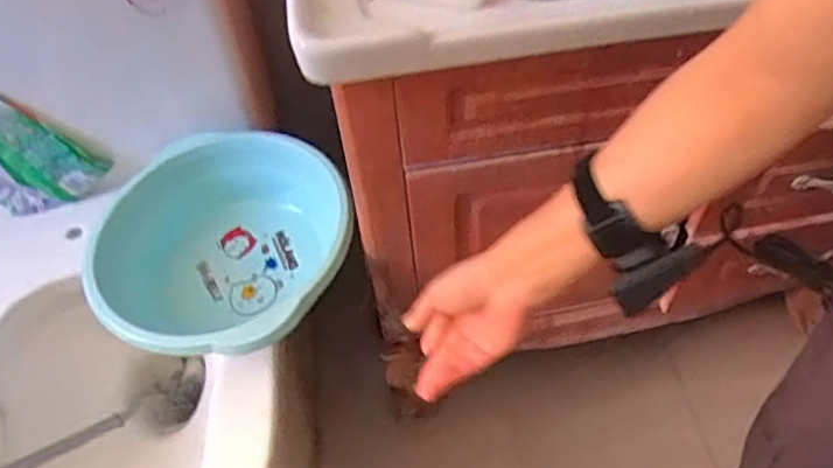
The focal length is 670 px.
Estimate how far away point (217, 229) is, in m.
0.72
